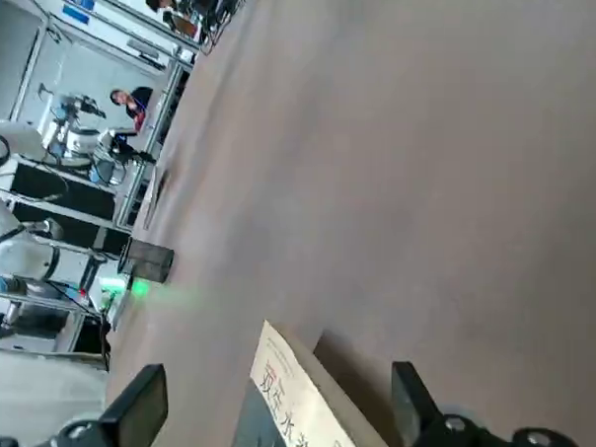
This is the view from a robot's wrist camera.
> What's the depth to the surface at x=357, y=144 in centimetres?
33.5cm
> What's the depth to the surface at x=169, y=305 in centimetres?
74.3cm
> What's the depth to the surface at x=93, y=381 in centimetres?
196.8cm
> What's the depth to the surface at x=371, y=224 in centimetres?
28.2cm
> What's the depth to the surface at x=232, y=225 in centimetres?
56.6cm
